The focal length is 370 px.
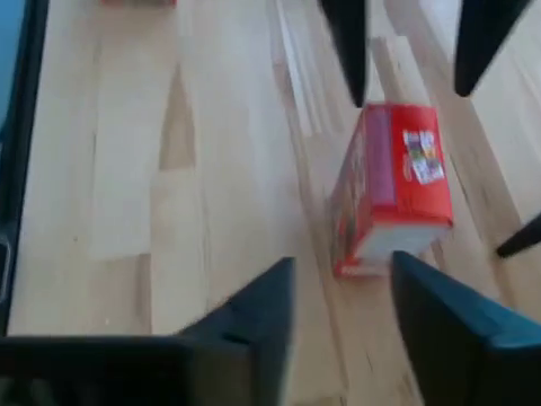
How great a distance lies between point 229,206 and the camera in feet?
0.996

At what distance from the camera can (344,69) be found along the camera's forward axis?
6.27 inches

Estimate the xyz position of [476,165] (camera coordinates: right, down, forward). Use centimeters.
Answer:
(18.9, -3.5, 31.8)

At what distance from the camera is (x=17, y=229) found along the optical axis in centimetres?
29.7

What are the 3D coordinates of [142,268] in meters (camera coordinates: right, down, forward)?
(-0.095, 0.049, 0.285)

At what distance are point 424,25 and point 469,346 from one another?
0.416 metres

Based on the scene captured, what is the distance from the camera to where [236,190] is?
0.309m

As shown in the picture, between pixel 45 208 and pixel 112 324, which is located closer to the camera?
pixel 112 324

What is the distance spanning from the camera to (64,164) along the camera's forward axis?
319 millimetres

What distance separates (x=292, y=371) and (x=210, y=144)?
19.4 centimetres

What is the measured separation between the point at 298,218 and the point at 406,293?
21.2cm

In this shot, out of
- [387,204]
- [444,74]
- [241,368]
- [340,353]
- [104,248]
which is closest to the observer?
[241,368]

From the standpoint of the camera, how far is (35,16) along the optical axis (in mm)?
382

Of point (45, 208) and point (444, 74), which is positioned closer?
point (45, 208)

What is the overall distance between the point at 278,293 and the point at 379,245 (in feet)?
0.427

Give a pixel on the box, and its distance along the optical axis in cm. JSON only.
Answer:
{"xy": [395, 185], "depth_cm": 17.4}

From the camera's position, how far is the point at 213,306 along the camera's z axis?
273 millimetres

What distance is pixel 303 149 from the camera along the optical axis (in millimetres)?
325
